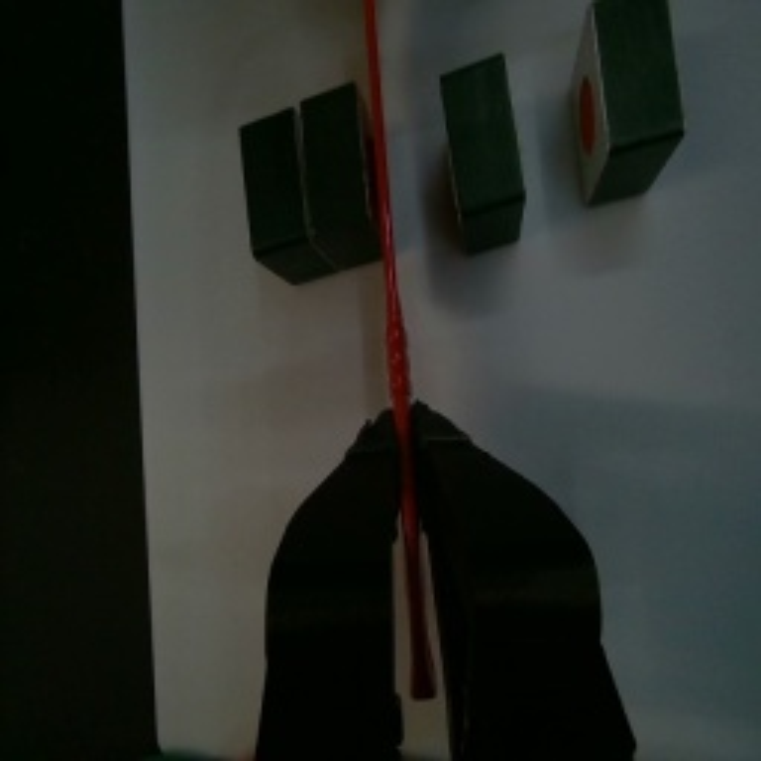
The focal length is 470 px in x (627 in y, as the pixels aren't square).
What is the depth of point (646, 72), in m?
0.131
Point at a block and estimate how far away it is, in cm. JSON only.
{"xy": [486, 156], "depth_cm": 14.4}
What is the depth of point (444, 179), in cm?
18.8
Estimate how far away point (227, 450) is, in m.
0.207
